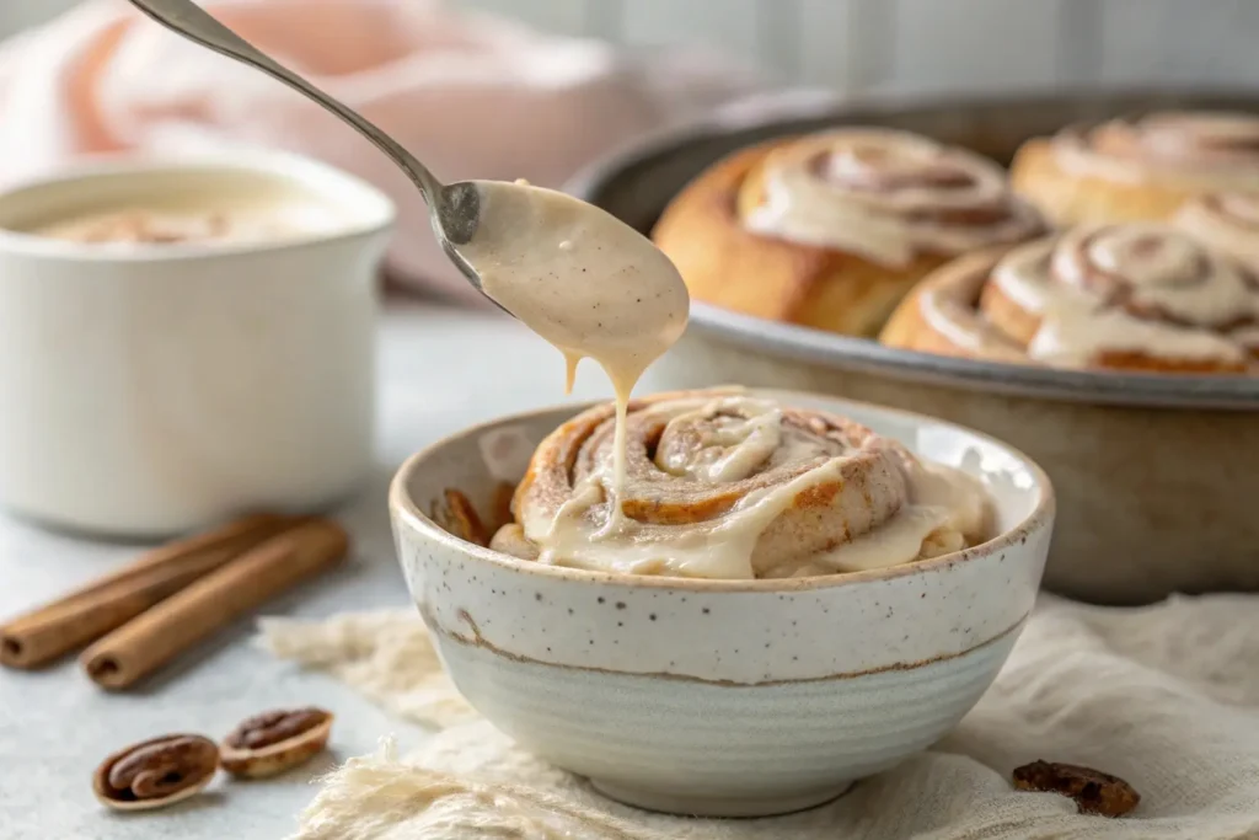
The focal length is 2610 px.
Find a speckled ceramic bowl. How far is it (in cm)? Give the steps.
Location: (723, 638)
Opposite edges: (435, 638), (1010, 638)
Size in pixels = 1010 − 435 = 575 px
True size ≈ 10.8 cm
Depth = focal length × true size ÷ size in pixels = 2610 × 10.8 ÷ 575 = 49.0 cm
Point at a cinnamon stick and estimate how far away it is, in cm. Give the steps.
Location: (213, 602)
Opposite edges: (90, 675), (342, 529)
Size in pixels = √((342 − 90)² + (675 − 529)²) = 291 px
True size ≈ 7.0 cm
Depth = focal length × true size ÷ size in pixels = 2610 × 7.0 ÷ 291 = 62.8 cm
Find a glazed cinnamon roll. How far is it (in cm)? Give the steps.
Location: (737, 493)
Opposite edges: (518, 490), (986, 497)
Size in pixels = √((986 − 518)² + (497 − 490)²) = 468 px
True size ≈ 9.2 cm
Depth = focal length × true size ÷ size in pixels = 2610 × 9.2 ÷ 468 = 51.3 cm
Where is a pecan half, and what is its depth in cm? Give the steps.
Location: (1080, 787)
Opposite edges: (1014, 770), (1140, 801)
Size in pixels = √((1140 − 1014)² + (801 − 770)²) = 130 px
True size ≈ 2.6 cm
Depth = focal length × true size ÷ size in pixels = 2610 × 2.6 ÷ 130 = 52.2 cm
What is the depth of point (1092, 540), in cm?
61.7
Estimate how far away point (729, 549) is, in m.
0.49
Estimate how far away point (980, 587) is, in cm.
49.4
